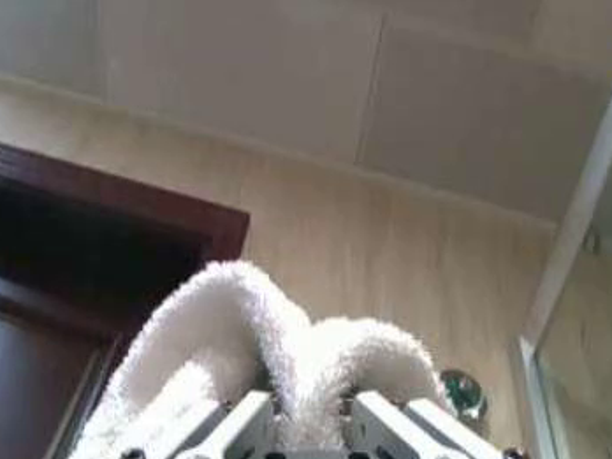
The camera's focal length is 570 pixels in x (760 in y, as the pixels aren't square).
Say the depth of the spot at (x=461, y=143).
1.24 m.
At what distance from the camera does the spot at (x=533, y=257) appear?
1.22 m.
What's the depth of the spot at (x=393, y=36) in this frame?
1.16 m.
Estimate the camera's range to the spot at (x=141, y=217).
1.06 m.
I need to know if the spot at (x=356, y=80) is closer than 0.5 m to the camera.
No.
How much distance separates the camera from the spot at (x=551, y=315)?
0.96 m.
